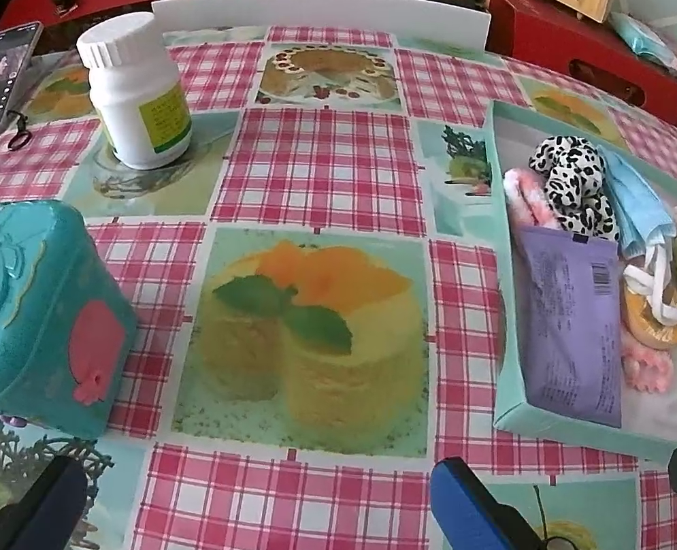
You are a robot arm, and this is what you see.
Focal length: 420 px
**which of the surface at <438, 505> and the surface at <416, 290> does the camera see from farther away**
the surface at <416, 290>

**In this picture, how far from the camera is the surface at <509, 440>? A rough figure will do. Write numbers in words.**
one hundred seventy millimetres

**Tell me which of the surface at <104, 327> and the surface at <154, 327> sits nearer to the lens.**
the surface at <104, 327>

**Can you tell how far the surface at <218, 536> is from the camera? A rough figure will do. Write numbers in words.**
one hundred thirty-six millimetres

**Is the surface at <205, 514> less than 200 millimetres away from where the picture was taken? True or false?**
true

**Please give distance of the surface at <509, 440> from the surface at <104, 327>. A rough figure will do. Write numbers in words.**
one hundred eighty-four millimetres

